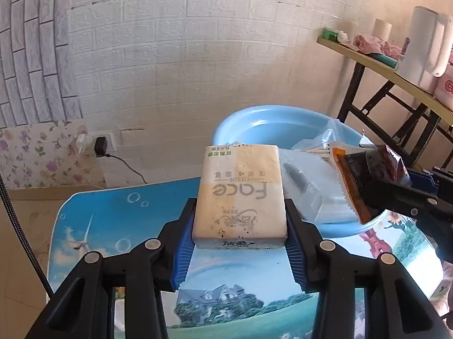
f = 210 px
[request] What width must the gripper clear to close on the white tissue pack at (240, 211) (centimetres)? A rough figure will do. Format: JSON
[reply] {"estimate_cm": 4}
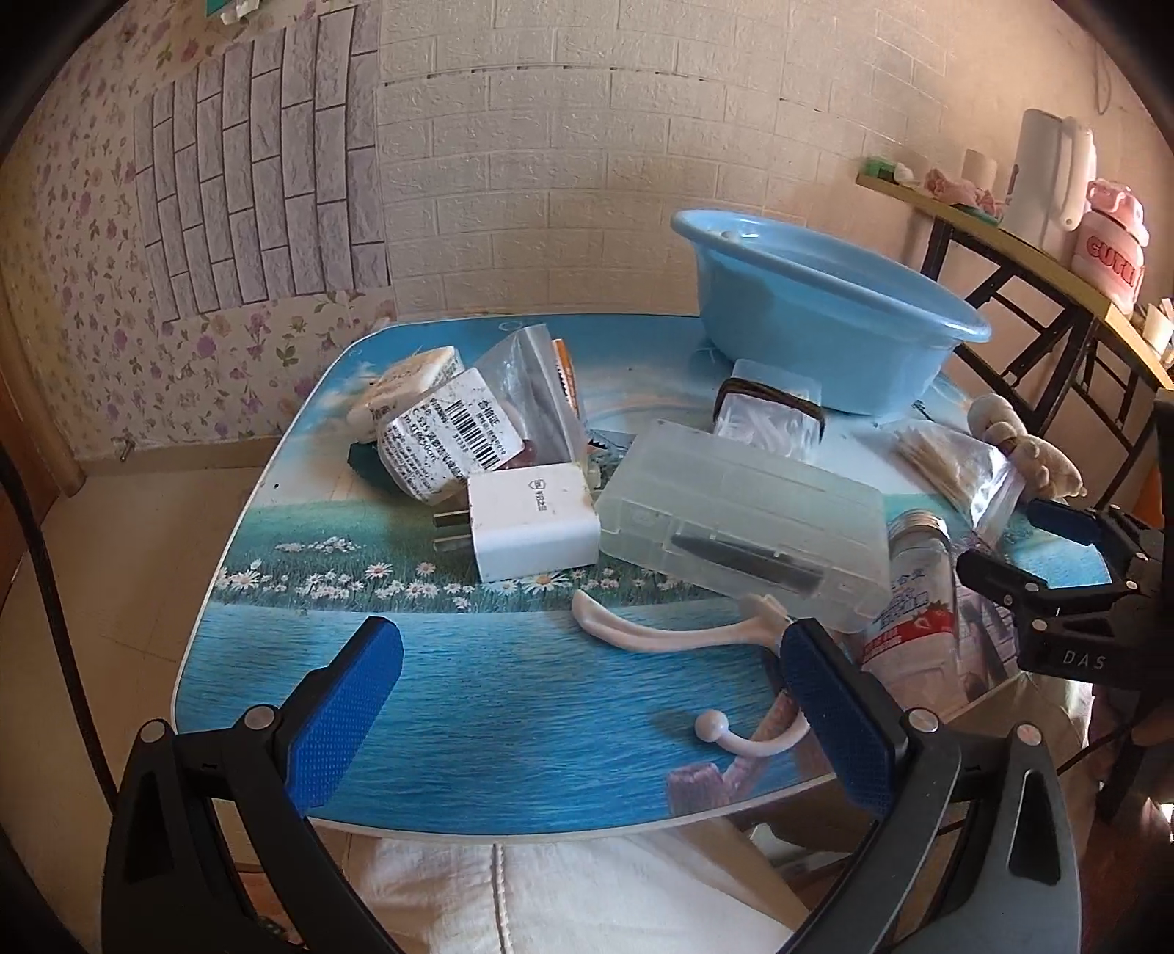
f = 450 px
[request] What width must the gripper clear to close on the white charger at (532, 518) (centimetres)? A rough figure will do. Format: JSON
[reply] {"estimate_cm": 4}
